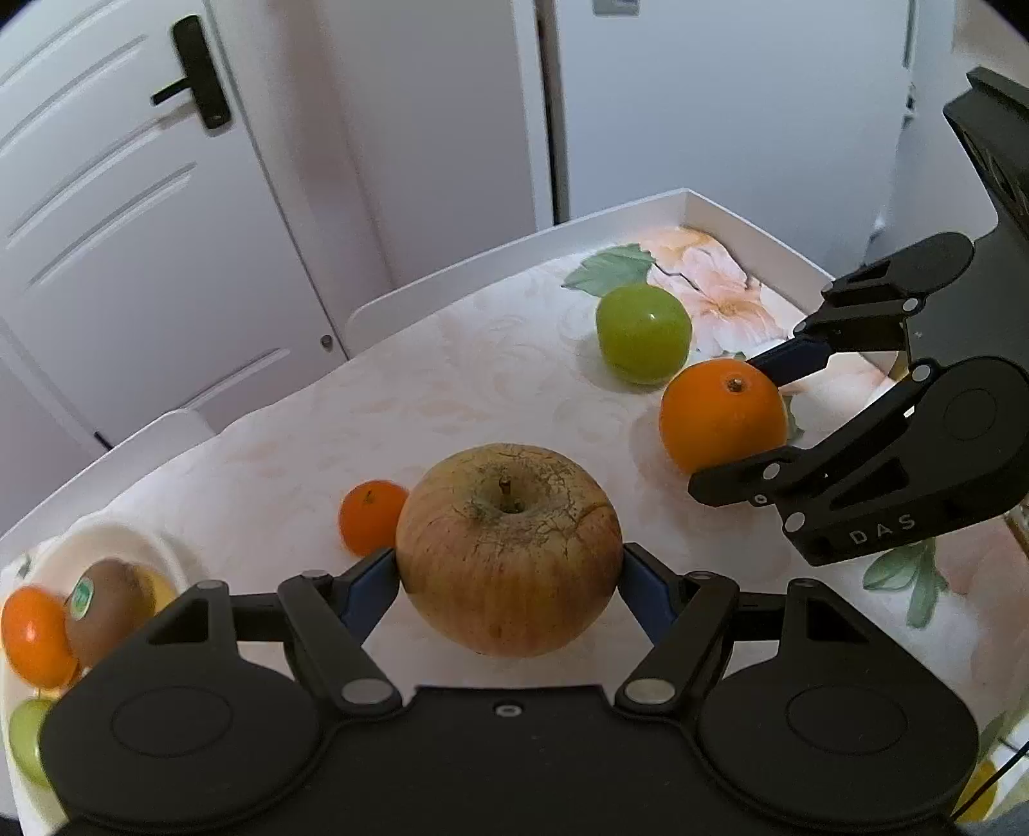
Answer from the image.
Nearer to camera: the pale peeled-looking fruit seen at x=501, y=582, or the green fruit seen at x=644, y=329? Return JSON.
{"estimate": "pale peeled-looking fruit"}

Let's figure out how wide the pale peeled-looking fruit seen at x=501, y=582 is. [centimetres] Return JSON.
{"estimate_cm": 6.4}

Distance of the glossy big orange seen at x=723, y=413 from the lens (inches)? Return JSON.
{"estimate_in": 7.1}

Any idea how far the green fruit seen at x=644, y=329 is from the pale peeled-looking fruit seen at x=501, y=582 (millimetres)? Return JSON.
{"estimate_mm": 152}

